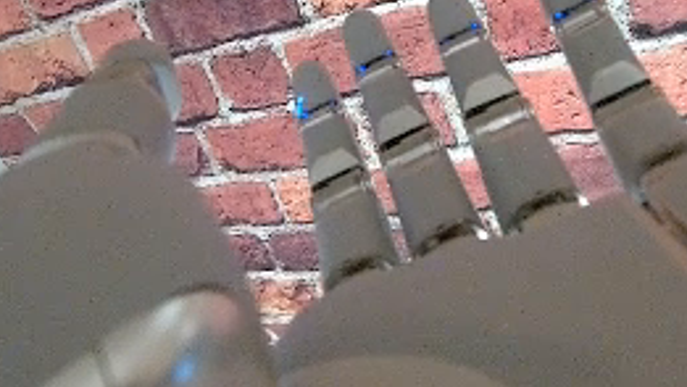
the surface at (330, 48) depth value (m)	0.503
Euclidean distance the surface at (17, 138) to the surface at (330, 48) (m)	0.513
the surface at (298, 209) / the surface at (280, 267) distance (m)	0.106
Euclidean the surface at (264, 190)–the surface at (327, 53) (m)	0.200
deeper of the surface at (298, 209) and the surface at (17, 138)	surface at (17, 138)
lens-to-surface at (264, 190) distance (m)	0.659
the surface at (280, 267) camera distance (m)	0.734
